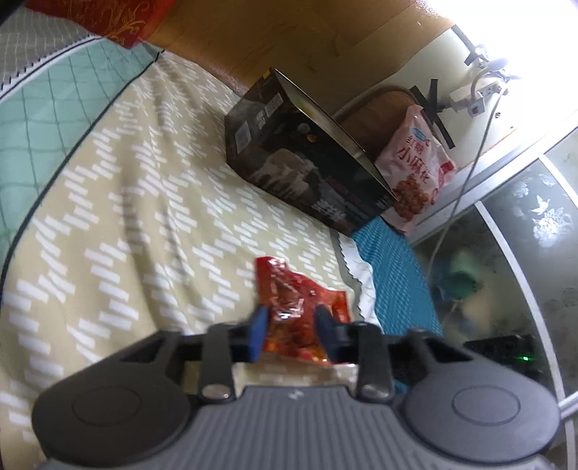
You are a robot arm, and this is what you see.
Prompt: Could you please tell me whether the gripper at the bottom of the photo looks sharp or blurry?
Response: Blurry and out of focus

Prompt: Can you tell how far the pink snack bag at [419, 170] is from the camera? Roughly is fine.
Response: Roughly 49 centimetres from the viewpoint.

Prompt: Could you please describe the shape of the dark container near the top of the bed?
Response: It is a rectangular box with straight sides.

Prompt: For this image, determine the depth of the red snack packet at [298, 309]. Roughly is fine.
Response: 17 centimetres, roughly.

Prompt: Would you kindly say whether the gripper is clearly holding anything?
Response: Nothing clearly held

